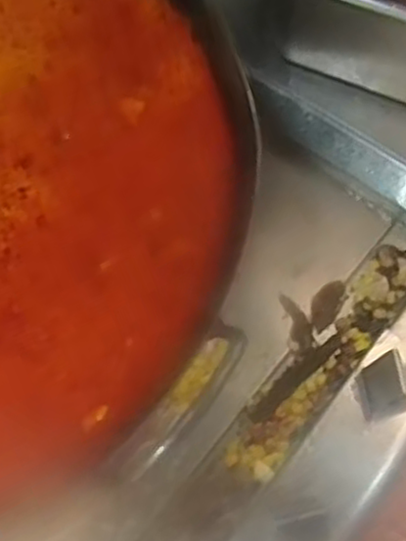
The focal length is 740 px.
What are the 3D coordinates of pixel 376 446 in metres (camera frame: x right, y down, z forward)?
(0.145, 0.147, 0.619)

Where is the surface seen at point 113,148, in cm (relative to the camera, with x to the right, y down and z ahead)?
(-6.3, -8.8, 53.2)

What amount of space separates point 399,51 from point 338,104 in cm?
8.5

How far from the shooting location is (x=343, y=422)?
2.056 ft

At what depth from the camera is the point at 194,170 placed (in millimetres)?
512

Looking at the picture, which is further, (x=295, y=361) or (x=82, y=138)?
(x=295, y=361)

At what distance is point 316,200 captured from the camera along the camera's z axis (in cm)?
77.1

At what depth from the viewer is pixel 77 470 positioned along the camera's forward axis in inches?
17.35

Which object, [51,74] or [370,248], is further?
[370,248]

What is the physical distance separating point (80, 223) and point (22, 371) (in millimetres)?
108

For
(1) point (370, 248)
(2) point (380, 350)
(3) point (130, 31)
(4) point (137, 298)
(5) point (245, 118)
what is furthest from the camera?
(1) point (370, 248)

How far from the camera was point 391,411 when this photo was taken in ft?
2.067

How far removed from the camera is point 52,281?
0.485 meters

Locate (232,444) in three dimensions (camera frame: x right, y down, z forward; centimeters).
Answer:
(2.7, 15.7, 67.0)

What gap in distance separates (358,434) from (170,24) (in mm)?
369

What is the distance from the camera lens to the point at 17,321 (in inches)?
18.63

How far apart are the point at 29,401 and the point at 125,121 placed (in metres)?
0.215

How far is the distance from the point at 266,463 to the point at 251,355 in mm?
103

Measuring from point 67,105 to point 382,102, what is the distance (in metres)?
0.361

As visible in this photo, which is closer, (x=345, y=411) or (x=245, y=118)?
(x=245, y=118)

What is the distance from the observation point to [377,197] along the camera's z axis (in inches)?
30.15

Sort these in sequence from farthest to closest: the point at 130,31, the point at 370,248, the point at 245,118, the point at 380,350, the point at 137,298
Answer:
the point at 370,248 > the point at 380,350 > the point at 130,31 > the point at 245,118 > the point at 137,298

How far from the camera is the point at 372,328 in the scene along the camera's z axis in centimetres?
70.3
